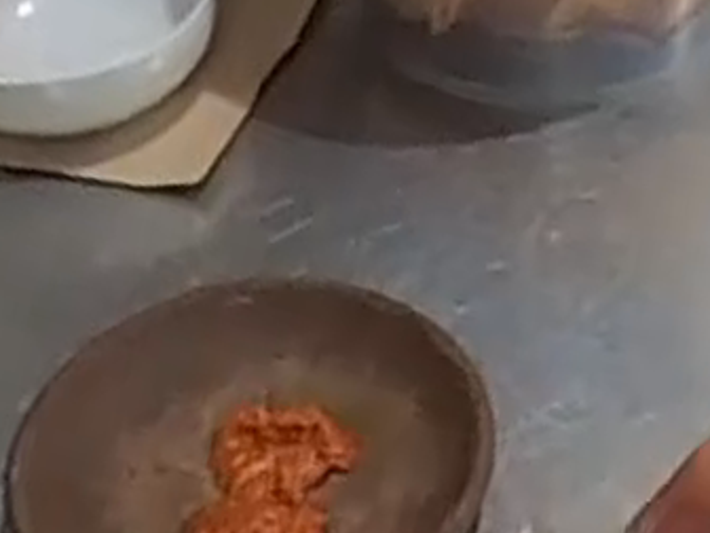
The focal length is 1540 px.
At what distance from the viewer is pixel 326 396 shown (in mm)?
691

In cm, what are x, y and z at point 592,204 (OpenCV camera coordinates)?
(12.2, -3.2, 79.2)

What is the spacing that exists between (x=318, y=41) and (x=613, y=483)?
37.3 cm

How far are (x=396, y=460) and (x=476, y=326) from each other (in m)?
0.098

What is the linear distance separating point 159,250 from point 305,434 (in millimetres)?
183

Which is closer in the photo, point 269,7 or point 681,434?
point 681,434

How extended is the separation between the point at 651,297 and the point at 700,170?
0.096 m

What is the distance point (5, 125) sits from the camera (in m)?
0.837

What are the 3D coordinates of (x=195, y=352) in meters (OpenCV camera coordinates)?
(-0.072, 0.039, 0.713)

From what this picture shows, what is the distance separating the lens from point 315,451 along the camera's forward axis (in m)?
0.666

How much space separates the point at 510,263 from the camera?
2.505ft

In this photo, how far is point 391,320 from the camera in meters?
0.687

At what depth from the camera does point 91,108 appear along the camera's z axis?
824 millimetres

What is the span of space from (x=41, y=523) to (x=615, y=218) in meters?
0.330

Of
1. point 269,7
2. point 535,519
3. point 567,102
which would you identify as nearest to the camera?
point 535,519

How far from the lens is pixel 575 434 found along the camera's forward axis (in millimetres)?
683

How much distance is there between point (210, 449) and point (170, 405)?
0.142ft

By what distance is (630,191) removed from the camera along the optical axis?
2.621ft

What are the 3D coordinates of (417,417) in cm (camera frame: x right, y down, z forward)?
(2.7, 6.5, 66.2)

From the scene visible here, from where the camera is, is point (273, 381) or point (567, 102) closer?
point (273, 381)

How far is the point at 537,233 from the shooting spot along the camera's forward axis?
30.67 inches

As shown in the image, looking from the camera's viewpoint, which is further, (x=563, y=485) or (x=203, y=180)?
(x=203, y=180)

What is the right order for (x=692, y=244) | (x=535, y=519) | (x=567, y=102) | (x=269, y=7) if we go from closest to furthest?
1. (x=535, y=519)
2. (x=692, y=244)
3. (x=567, y=102)
4. (x=269, y=7)
